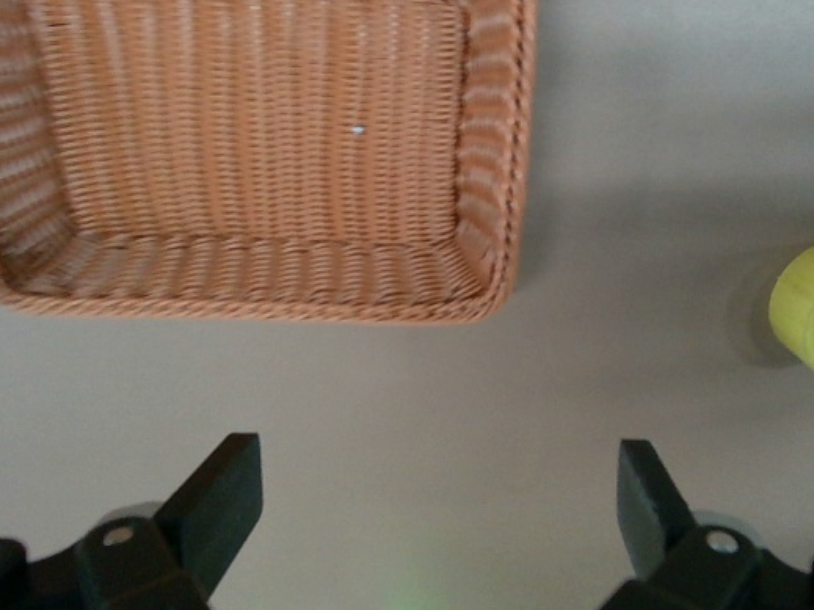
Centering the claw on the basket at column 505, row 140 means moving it 27 mm right and 106 mm up.
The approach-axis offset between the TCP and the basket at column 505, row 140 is 226 mm.
